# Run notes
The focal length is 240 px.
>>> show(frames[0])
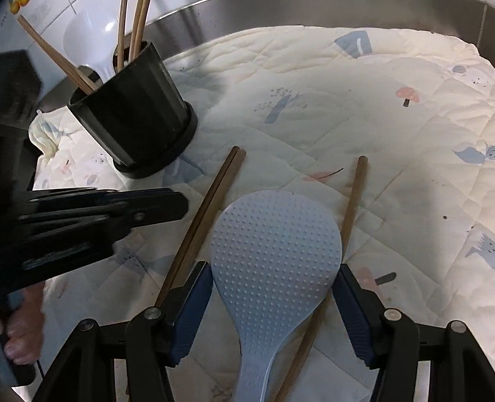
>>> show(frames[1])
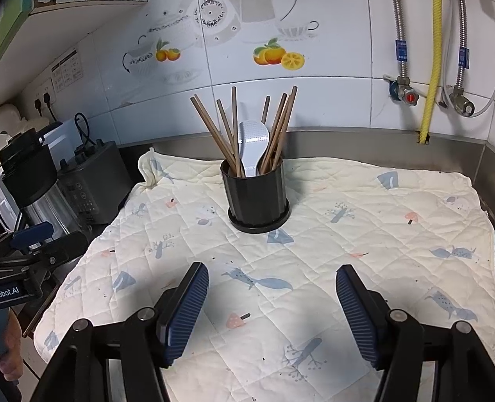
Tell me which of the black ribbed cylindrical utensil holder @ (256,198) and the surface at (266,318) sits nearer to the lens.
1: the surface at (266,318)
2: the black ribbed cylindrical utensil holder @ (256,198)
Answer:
1
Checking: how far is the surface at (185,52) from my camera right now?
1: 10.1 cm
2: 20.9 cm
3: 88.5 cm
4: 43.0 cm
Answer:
4
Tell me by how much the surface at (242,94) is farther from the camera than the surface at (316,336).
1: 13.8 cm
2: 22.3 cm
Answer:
2
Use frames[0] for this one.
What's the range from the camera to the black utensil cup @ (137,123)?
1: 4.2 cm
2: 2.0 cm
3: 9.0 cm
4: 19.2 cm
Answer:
4
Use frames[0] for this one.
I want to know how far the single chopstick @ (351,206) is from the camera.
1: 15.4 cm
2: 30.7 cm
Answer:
1
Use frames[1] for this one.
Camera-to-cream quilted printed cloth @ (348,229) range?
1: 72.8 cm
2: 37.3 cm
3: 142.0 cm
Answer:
2
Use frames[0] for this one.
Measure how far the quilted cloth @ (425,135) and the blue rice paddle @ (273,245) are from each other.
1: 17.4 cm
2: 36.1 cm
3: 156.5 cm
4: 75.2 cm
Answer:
1
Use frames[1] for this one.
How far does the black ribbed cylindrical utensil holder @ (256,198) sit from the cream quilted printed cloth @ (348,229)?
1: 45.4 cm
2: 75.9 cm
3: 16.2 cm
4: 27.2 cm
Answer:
3
